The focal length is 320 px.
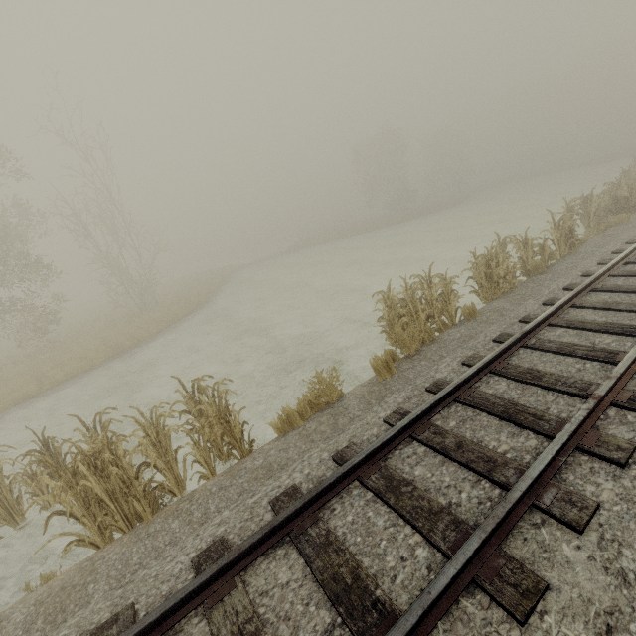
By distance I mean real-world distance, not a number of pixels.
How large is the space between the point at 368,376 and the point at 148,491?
17.0 feet

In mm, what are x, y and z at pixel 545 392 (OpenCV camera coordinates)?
(3266, 1065, 4574)

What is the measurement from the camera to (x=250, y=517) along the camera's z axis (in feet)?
12.8

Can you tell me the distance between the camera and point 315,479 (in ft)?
13.8

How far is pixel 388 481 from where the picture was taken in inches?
150

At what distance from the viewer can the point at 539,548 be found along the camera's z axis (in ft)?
9.20

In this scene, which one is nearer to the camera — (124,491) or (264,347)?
(124,491)

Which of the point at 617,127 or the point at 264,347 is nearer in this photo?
the point at 264,347

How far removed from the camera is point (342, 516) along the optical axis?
11.8 ft

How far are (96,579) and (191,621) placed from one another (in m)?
1.73

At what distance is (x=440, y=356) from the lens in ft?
21.5

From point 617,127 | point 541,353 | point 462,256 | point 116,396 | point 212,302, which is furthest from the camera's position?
point 617,127

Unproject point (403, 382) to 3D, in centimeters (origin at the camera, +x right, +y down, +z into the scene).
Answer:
(163, 122, 604)

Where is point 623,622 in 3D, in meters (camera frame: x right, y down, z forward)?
(2.21, 2.20, 2.30)

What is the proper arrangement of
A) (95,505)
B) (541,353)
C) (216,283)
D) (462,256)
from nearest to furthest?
(95,505) → (541,353) → (462,256) → (216,283)

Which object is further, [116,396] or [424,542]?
[116,396]

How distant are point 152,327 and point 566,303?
19051 millimetres

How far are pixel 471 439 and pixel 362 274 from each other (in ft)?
52.6

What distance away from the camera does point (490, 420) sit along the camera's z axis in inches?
171
